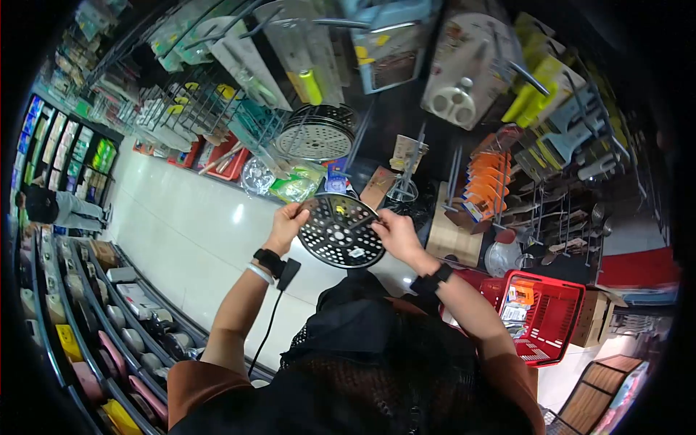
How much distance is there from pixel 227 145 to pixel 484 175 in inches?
52.08

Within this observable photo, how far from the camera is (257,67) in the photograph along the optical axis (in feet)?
1.01

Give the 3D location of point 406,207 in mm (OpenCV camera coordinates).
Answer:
(281, -25, 1039)

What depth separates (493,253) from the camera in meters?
0.91

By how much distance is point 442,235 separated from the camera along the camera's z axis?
103.4 cm

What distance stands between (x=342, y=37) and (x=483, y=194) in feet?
1.54

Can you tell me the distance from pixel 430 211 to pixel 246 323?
3.108 ft

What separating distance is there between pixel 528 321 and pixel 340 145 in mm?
1046

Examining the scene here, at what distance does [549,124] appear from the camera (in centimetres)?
25.9

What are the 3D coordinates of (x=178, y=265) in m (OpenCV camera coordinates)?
(-1.359, 0.420, 1.384)

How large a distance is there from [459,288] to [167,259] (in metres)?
1.94

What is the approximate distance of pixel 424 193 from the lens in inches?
41.24

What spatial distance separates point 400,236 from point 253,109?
0.53 m

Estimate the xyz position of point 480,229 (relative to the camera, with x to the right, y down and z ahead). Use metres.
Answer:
(0.511, 0.062, 0.751)

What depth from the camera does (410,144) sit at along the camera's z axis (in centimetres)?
53.5

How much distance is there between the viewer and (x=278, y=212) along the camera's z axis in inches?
17.93

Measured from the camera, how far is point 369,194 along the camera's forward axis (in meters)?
1.11

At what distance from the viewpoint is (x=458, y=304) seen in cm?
29.8
